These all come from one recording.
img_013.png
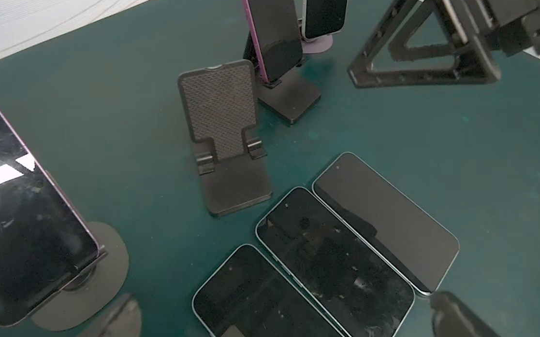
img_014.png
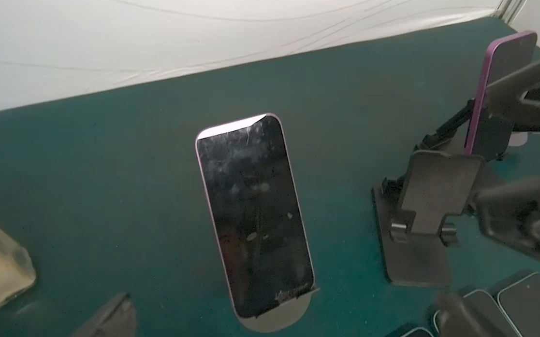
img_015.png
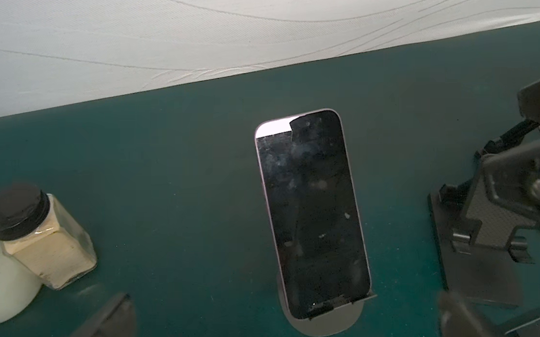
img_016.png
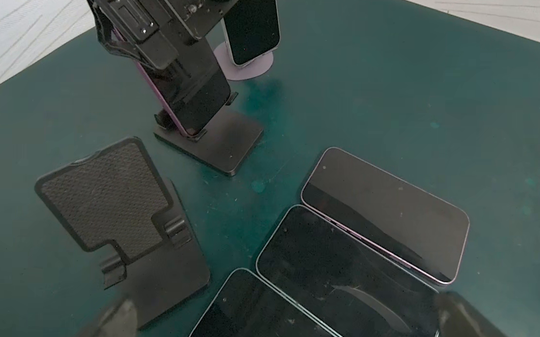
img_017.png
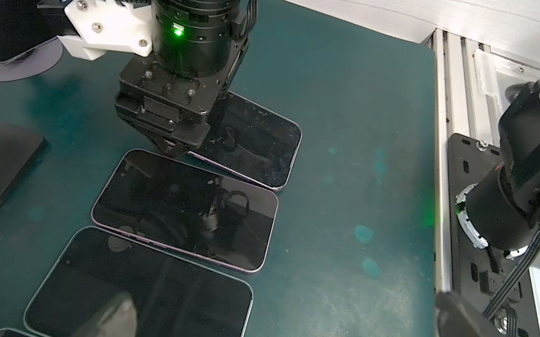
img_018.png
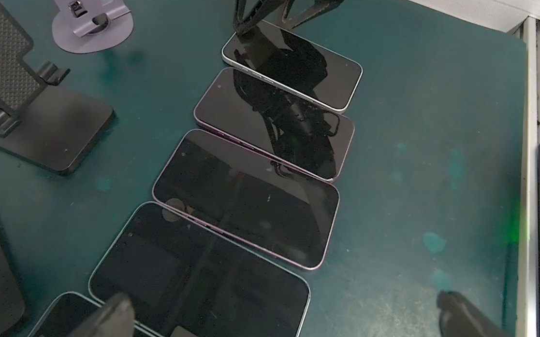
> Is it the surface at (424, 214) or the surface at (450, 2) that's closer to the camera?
surface at (424, 214)
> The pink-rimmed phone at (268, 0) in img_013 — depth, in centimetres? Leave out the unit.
33.7
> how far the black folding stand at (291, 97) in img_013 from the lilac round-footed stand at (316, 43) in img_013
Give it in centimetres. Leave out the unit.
12.4
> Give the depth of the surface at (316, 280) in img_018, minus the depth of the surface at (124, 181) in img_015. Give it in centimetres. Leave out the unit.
-15.9
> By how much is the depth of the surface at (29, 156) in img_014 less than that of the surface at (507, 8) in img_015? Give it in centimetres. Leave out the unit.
15.5
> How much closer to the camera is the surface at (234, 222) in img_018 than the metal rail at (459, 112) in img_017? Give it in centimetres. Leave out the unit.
13.4
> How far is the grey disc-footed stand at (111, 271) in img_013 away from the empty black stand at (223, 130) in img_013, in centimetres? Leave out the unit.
15.5
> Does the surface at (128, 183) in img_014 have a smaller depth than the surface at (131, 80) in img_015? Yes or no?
Yes
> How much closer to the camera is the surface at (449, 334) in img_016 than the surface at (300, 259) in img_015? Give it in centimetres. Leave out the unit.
16.6
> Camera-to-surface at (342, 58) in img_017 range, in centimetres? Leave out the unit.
42.1
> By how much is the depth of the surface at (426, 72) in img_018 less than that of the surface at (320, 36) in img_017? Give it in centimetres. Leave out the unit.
7.9
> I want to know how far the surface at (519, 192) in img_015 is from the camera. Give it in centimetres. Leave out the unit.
10.6
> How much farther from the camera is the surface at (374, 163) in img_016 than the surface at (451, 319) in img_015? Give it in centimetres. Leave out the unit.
24.8
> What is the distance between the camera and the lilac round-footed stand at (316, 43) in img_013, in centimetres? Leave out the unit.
48.8
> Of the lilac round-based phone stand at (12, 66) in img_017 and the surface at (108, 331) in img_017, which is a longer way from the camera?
lilac round-based phone stand at (12, 66) in img_017
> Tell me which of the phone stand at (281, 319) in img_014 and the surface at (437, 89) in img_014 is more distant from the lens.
surface at (437, 89) in img_014
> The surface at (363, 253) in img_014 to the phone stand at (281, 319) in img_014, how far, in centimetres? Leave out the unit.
11.0
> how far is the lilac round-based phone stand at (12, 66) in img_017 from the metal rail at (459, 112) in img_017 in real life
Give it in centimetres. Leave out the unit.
51.8
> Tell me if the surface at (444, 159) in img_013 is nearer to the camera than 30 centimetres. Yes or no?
No
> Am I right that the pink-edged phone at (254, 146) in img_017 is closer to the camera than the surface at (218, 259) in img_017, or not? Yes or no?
No
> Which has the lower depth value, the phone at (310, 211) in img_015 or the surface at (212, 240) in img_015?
phone at (310, 211) in img_015
